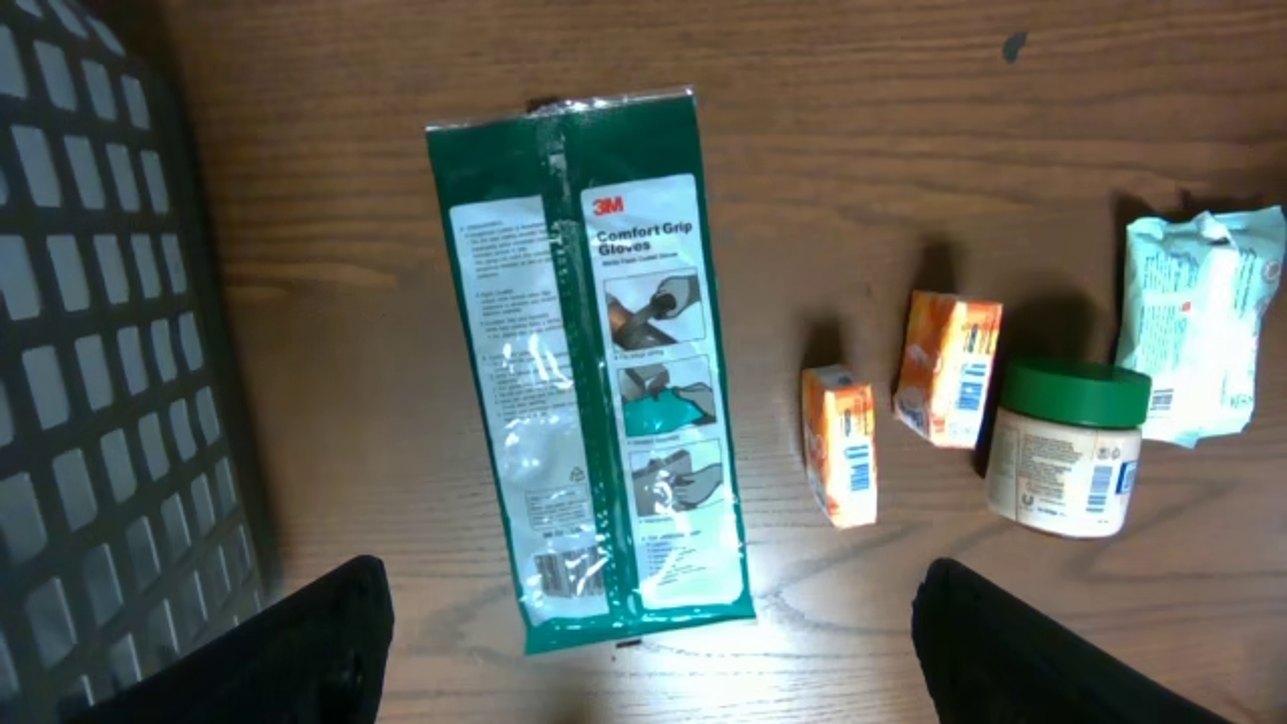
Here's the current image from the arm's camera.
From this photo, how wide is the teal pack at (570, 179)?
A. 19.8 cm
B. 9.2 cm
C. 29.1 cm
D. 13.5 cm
D. 13.5 cm
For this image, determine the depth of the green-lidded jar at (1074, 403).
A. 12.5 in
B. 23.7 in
A. 12.5 in
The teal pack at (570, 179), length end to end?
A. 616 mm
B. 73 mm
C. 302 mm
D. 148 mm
C. 302 mm
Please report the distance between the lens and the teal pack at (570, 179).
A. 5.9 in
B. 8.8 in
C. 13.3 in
C. 13.3 in
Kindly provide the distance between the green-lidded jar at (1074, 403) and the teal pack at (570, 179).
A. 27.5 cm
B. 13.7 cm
A. 27.5 cm
